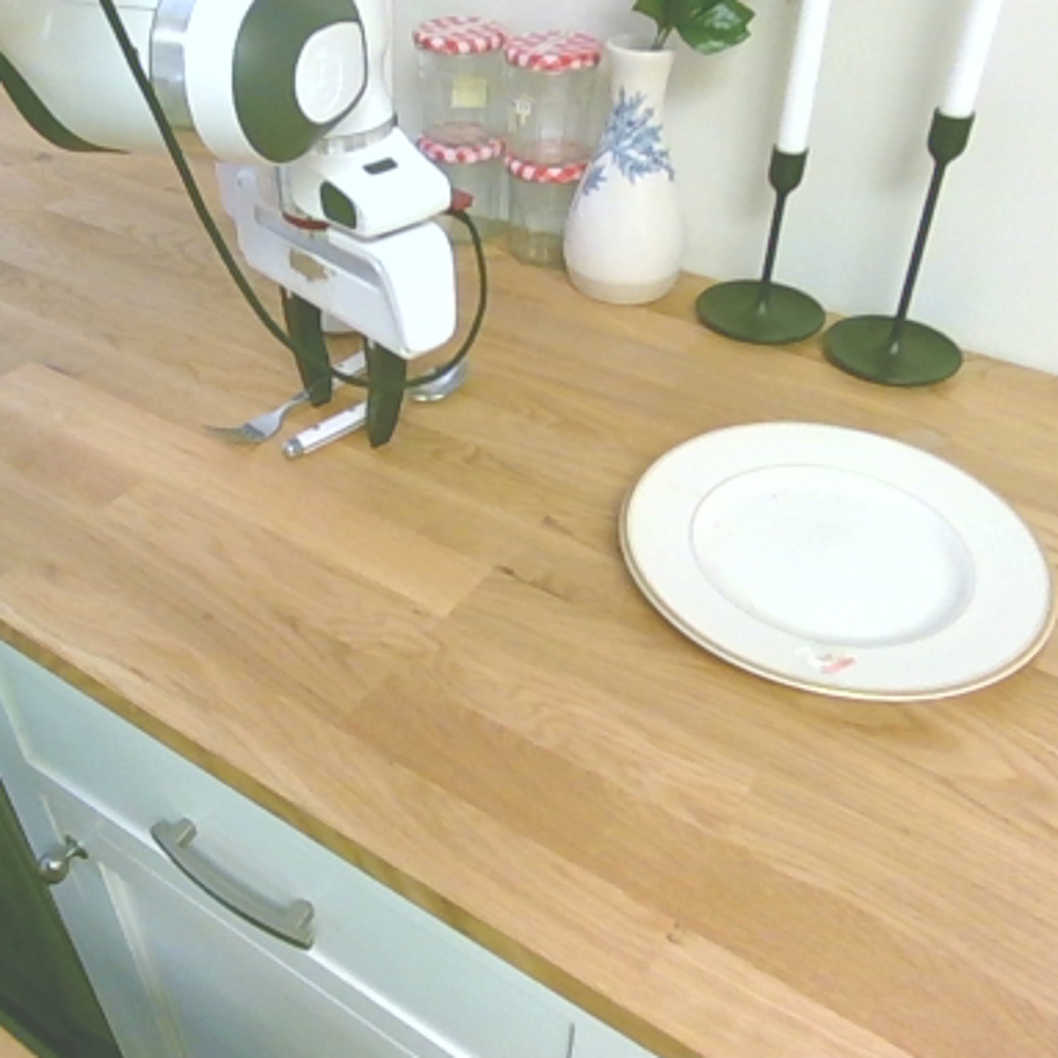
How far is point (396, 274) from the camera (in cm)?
62.5
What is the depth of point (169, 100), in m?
0.53
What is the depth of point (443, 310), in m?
0.66
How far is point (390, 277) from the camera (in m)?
0.63
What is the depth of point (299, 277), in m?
0.72
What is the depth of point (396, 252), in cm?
62.4
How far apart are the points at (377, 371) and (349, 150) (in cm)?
14.4
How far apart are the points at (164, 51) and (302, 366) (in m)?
0.30
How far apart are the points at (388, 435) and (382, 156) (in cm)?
19.1
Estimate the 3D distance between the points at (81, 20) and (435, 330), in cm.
24.8
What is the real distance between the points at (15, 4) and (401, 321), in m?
0.25
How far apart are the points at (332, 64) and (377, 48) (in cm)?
7.7
